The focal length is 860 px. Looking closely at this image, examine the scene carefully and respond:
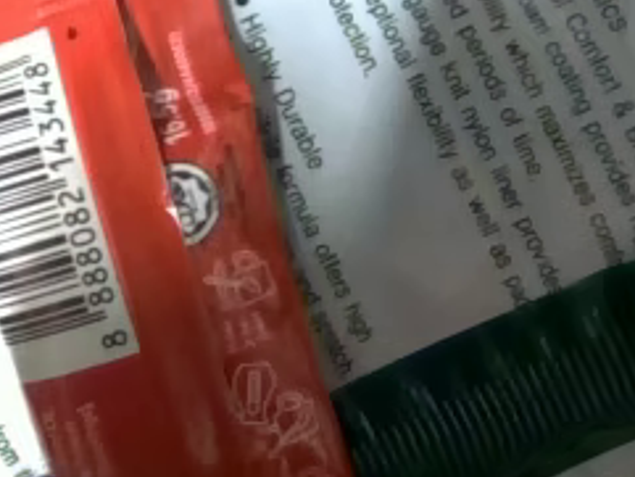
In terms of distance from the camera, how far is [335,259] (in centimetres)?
9.2

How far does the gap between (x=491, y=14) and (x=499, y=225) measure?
2.3 cm

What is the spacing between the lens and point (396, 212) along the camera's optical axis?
9.3 cm

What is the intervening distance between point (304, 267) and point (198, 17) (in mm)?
28

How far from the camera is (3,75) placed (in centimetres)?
7.9

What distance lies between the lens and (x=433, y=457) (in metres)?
0.097

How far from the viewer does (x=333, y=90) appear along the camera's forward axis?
0.091 meters

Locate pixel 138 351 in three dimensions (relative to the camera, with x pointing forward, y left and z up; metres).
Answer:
(0.081, 0.017, -0.011)

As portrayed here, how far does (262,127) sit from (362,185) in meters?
0.012

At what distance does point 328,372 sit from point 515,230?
0.084 feet

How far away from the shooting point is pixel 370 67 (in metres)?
0.093

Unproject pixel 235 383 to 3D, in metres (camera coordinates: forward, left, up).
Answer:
(0.083, 0.008, -0.014)

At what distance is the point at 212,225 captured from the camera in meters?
0.082

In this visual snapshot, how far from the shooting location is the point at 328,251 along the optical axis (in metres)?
0.092

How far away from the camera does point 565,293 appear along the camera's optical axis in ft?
0.320

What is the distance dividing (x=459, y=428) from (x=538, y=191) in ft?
0.090

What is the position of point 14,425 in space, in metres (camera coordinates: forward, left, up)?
(0.088, 0.032, -0.020)
